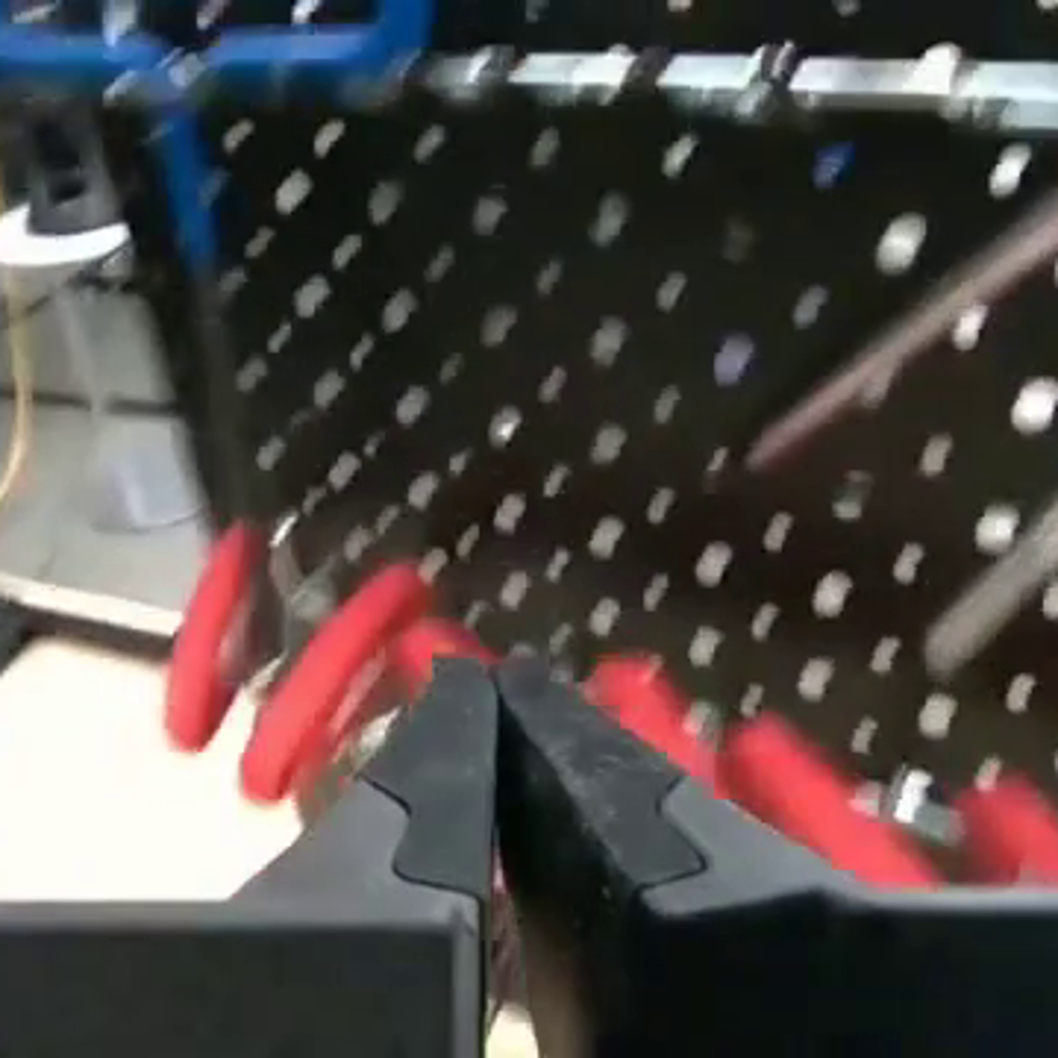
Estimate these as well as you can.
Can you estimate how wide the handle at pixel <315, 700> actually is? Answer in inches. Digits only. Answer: 0.7
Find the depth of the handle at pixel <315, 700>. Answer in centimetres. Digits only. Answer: 22.3
